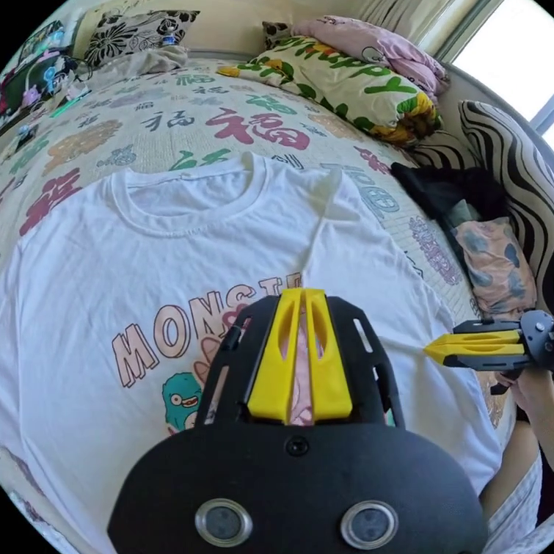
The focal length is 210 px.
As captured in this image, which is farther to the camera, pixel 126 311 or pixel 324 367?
pixel 126 311

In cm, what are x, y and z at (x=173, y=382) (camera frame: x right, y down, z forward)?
(-8.7, 8.4, 14.5)

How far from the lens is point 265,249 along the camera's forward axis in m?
0.220

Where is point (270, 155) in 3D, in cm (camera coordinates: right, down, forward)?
(-1.7, -21.3, 33.0)

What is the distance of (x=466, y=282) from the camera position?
344mm

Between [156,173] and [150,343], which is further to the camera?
[156,173]

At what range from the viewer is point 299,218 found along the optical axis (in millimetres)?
254

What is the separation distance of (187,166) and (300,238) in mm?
203

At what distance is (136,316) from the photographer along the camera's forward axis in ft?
0.525

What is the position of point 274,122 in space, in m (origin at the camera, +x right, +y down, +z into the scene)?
(-0.017, -0.374, 0.422)

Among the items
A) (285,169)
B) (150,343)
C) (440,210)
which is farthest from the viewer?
(440,210)

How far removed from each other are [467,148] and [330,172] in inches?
30.73

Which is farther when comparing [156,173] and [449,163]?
[449,163]

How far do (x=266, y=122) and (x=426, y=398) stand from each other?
24.02 inches

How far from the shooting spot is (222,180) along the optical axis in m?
0.259

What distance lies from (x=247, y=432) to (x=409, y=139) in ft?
3.532

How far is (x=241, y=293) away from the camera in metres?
0.192

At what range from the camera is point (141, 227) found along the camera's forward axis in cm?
19.9

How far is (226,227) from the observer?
22.0cm

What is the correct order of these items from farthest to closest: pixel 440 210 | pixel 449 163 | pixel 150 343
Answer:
pixel 449 163 → pixel 440 210 → pixel 150 343

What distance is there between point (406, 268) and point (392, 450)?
0.285 m

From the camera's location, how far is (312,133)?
1.462 feet

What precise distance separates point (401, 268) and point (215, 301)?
25.1 centimetres
